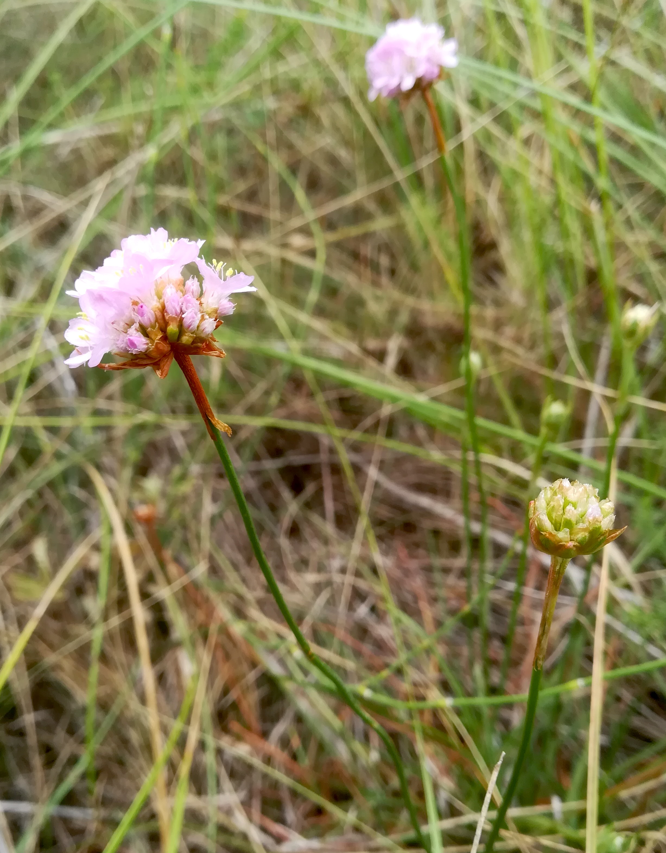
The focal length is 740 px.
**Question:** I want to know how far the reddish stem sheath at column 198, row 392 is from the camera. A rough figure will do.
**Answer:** It's 9 cm away.

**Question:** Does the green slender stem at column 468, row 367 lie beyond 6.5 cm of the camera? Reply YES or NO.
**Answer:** YES

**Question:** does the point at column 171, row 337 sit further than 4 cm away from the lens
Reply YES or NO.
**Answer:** YES

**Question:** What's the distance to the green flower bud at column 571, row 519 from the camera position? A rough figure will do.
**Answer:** The green flower bud at column 571, row 519 sits about 10 cm away.

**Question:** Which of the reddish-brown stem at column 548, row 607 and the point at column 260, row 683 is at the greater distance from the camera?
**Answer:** It's the point at column 260, row 683.

